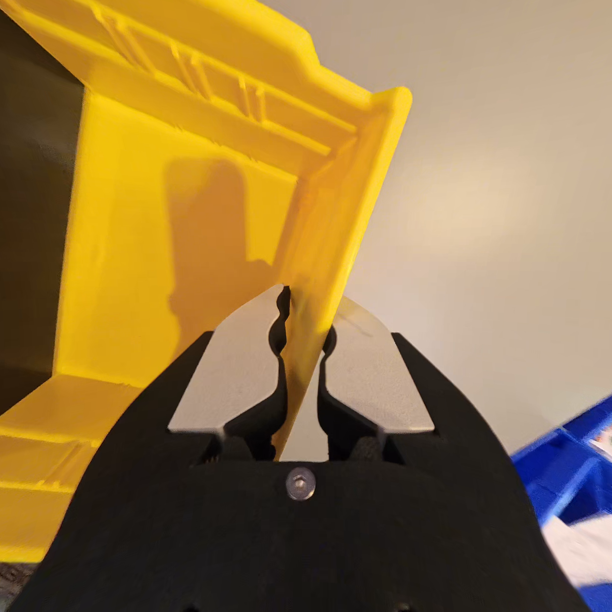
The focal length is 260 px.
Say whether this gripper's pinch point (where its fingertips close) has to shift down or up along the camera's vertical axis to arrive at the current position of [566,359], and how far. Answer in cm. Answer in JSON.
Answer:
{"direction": "down", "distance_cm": 6.4}

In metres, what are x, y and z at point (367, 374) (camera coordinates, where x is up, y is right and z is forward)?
(-0.021, 0.019, 0.078)

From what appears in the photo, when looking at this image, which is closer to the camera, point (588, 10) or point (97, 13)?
point (97, 13)

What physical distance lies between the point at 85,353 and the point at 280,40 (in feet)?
0.733

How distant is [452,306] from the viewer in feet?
0.747

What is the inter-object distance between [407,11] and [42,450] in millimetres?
341

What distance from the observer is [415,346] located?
9.24 inches

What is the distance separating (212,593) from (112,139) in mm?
210

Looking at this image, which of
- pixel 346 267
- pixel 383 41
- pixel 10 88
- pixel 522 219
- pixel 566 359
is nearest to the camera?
pixel 346 267

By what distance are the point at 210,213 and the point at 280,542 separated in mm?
176

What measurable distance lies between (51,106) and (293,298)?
17.0 cm

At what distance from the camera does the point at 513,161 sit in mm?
196

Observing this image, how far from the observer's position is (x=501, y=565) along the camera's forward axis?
40 mm

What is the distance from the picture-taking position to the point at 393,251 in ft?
0.669

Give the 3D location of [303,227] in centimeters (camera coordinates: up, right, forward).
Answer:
(4.9, -0.1, 16.1)

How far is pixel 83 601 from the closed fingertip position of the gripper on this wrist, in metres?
0.123

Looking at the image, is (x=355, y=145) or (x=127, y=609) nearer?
(x=127, y=609)

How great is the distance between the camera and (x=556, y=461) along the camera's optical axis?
0.988 feet

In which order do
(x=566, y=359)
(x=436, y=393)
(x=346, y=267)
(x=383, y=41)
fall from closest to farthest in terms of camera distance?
(x=436, y=393), (x=346, y=267), (x=383, y=41), (x=566, y=359)

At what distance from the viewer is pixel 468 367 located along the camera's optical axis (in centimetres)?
25.2

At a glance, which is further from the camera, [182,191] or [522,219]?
[522,219]

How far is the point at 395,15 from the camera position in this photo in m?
0.158

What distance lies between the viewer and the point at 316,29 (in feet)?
0.506

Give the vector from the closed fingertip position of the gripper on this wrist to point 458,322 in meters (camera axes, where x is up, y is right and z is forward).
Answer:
(-0.023, 0.140, 0.089)

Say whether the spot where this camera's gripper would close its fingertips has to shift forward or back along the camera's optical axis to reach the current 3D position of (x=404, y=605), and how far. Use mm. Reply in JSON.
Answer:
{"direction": "back", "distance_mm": 108}

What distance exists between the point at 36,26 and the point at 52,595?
18.1 cm

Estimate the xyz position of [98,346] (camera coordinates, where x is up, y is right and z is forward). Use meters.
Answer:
(-0.030, -0.153, 0.190)
